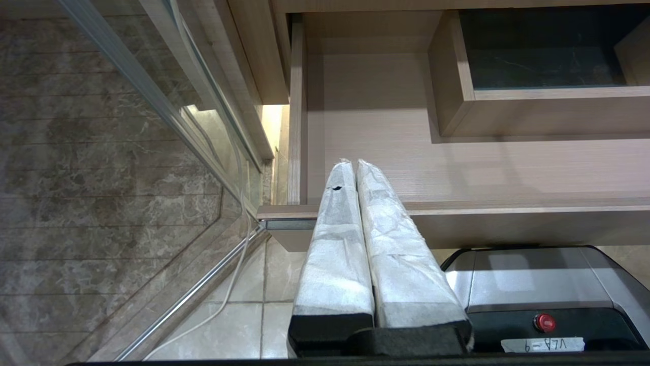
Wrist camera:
Compared to the spot at (292, 171), how much farther from the lens is the spot at (163, 339), in mm?
Answer:
255
Estimate the true distance between the spot at (314, 156) and the spot at (163, 339). Report lengths in mm.
Answer:
508
What's the depth to the spot at (323, 53), in mm?
Answer:
632
Say the depth of the spot at (534, 217). Report lengths in mm.
Answer:
340
The spot at (292, 171) from the spot at (69, 304), distance, in mm?
Answer:
641
